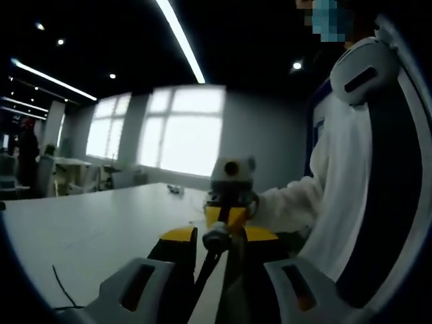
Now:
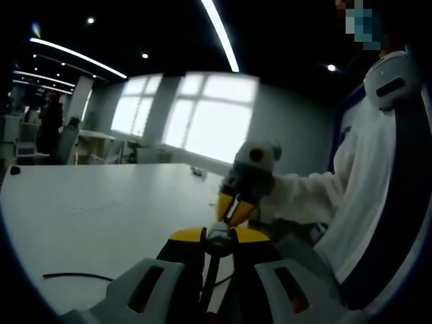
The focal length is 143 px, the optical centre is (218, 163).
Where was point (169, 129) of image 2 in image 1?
[142, 149]
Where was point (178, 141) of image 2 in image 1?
[152, 160]
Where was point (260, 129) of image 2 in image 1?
[231, 137]
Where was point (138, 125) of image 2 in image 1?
[112, 148]
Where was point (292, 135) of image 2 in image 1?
[264, 138]
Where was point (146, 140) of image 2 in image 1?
[121, 163]
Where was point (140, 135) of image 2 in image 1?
[115, 158]
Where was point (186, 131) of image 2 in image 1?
[159, 150]
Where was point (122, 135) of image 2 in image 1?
[97, 160]
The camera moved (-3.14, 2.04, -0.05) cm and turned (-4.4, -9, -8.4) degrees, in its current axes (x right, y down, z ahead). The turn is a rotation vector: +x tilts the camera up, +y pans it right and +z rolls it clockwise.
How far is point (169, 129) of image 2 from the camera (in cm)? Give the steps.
Same point in image 1: (142, 149)
Lens distortion: too large to triangulate
Depth by eye ≈ 287.2 cm
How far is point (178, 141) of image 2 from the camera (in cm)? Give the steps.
Same point in image 1: (152, 160)
Lens distortion: too large to triangulate
Depth by eye ≈ 282.0 cm
